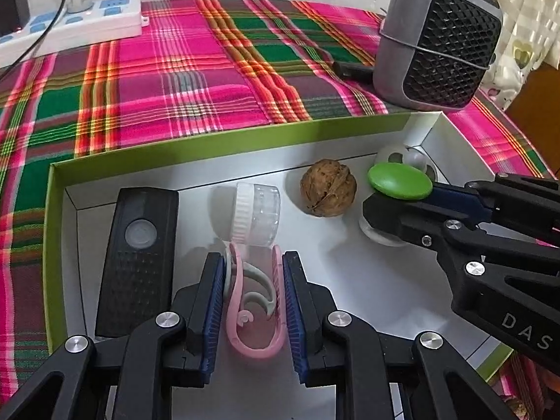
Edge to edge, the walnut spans 2.8 centimetres.
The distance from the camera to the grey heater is 17.2 centimetres.
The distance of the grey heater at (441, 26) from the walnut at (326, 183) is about 16.3 centimetres.
